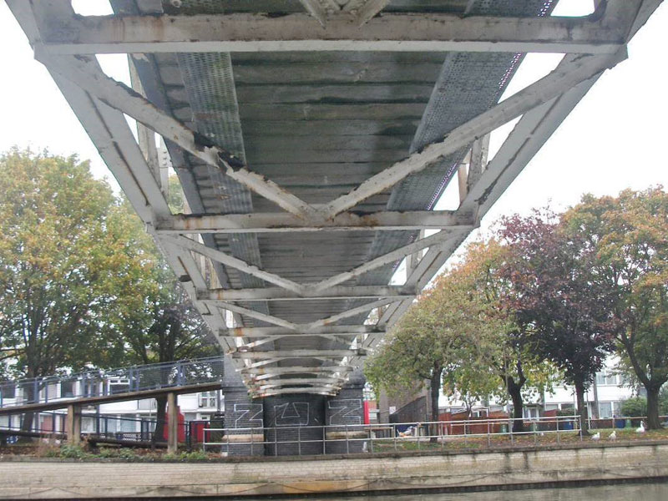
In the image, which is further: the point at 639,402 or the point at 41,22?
the point at 639,402

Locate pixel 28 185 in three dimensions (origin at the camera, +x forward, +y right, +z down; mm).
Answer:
(28969, -11513, -2441)

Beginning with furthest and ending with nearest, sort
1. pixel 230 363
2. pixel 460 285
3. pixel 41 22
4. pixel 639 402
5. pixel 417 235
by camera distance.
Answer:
1. pixel 639 402
2. pixel 460 285
3. pixel 230 363
4. pixel 417 235
5. pixel 41 22

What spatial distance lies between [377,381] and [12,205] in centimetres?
1535

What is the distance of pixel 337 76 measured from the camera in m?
4.65

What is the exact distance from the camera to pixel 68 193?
1177 inches

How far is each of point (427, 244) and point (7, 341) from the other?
27107 millimetres

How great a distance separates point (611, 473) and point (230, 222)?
21026mm

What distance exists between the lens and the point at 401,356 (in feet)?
94.5

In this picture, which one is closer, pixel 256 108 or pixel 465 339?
pixel 256 108

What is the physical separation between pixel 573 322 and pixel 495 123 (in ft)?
87.4

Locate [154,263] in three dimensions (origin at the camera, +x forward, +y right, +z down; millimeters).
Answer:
(32562, -7595, 549)

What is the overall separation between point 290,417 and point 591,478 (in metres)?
10.4

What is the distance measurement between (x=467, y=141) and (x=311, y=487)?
19.1 metres

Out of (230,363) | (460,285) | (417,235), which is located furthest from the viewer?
(460,285)

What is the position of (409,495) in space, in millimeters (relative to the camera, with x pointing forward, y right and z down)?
(22609, 2225, 7215)

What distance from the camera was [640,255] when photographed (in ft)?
101

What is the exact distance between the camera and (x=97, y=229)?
99.8 feet

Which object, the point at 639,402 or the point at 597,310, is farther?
the point at 639,402

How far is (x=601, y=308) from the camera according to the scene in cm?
2986

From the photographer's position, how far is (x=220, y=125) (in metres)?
4.80

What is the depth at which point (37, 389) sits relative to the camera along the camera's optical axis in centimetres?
2662

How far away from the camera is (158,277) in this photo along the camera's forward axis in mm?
33125
